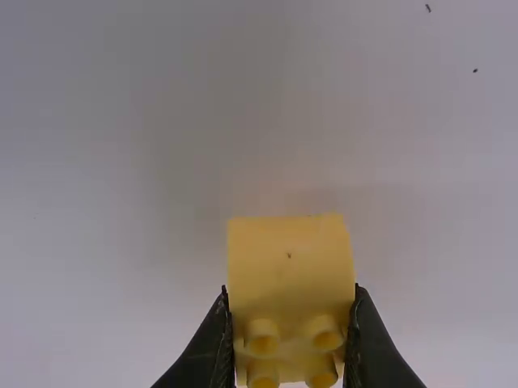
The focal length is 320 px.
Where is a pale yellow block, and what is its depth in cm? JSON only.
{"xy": [292, 272], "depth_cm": 8.1}
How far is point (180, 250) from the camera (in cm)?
11.4
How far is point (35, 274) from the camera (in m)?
0.112
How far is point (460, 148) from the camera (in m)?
0.110
